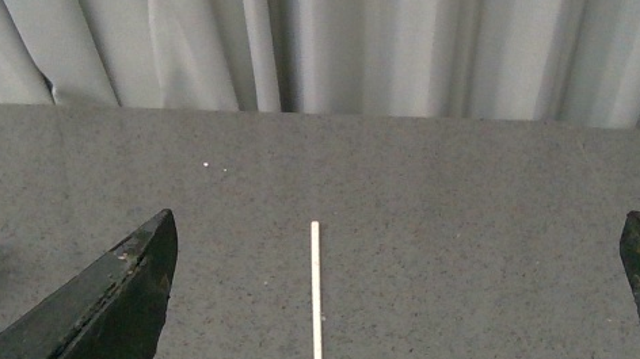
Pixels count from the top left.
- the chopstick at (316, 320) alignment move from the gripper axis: Left by 2.9 centimeters and down by 27.9 centimeters.
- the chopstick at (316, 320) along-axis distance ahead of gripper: 19.7 centimeters.
